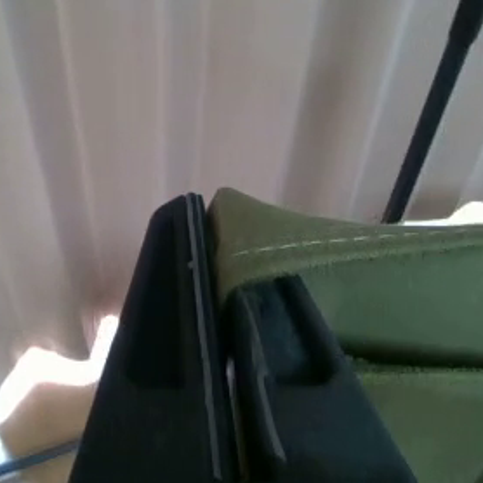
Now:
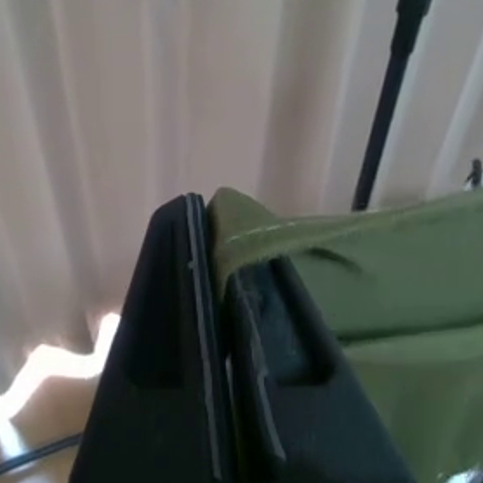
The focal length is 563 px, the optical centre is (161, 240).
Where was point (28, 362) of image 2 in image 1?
[17, 367]
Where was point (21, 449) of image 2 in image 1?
[6, 458]
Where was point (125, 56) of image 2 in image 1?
[133, 31]
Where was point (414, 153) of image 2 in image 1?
[451, 153]
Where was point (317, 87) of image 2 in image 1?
[350, 76]
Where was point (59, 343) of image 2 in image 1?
[52, 346]
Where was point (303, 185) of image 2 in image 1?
[327, 184]
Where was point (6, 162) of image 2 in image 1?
out of view
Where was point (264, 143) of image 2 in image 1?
[288, 136]
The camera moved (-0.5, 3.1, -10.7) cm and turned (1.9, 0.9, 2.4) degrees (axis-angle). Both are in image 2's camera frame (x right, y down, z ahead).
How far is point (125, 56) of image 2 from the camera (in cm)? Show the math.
Same point in image 1: (133, 31)
Lens distortion: small
Without the rotation = (133, 31) rotated by (-1.9, -0.9, -2.4) degrees = (116, 53)
Parallax in x = 116 - 125 = -9 px, too small to triangulate
Depth ≈ 80.1 cm
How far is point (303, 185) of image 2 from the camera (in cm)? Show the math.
Same point in image 1: (327, 184)
Lens distortion: small
Without the rotation = (327, 184) rotated by (-1.9, -0.9, -2.4) degrees = (315, 196)
Parallax in x = 315 - 303 = 12 px
Pixels from centre = 315 - 161 = 154 px
Depth = (focal length * move right - pixels from centre * move ahead) / parallax = (563 * (-0.5) - 154 * (-10.7)) / 12 = (-281.5 - (-1647.8)) / 12 = 1366.3 / 12 = 113.9 cm
